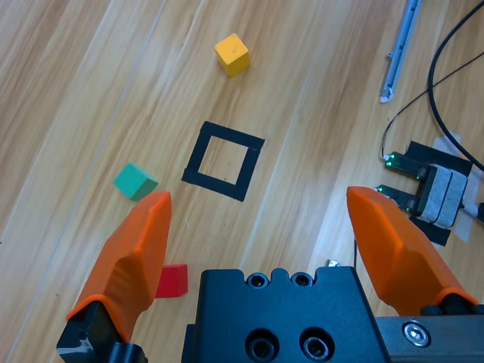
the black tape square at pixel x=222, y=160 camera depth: 0.46 m.
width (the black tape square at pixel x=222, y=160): 0.10 m.
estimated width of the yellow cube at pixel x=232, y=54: 0.05 m.
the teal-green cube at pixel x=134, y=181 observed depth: 0.43 m.
